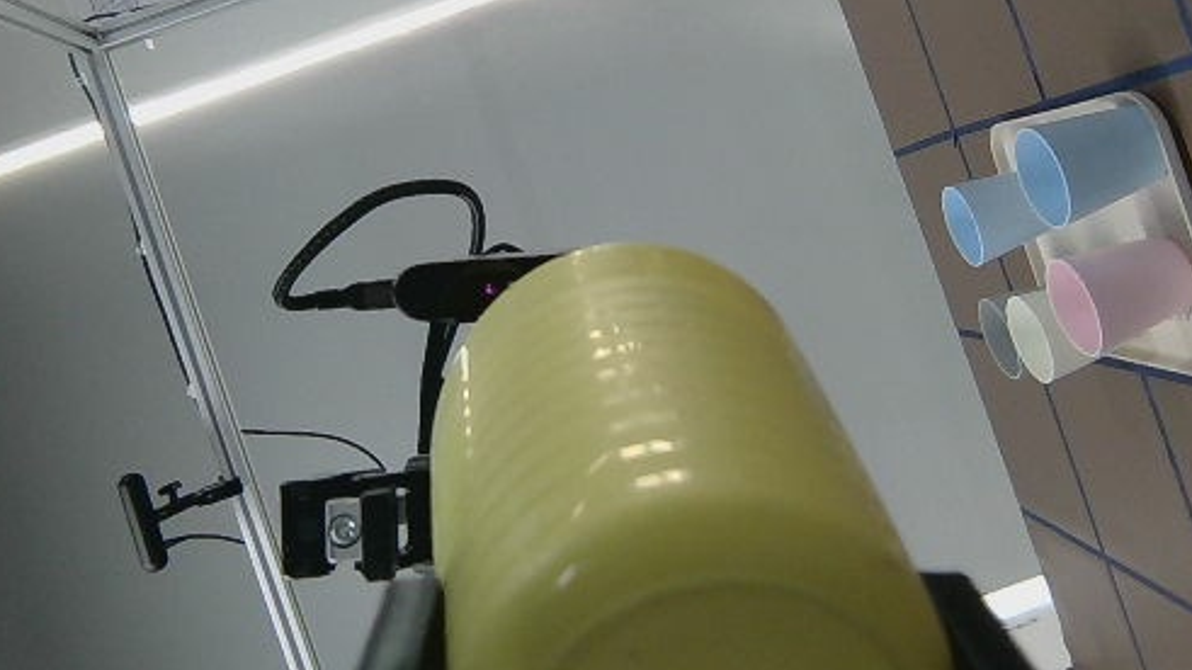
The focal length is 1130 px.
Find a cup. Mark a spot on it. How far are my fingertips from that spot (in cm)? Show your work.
Where the fingertips would meet: at (677, 632), depth: about 16.0 cm
Cup: at (1083, 163), depth: about 78.4 cm
Ahead = object depth - fingertip depth = 78.4 - 16.0 = 62.4 cm
Right of the fingertips: about 32.8 cm
Down from the fingertips: about -10.1 cm
Straight-line distance = sqrt(ahead^2 + right^2 + down^2) = sqrt(62.4^2 + 32.8^2 + (-10.1)^2) = 71.2 cm
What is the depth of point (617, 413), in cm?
14.0
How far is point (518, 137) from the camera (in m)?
2.642
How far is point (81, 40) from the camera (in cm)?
141.5
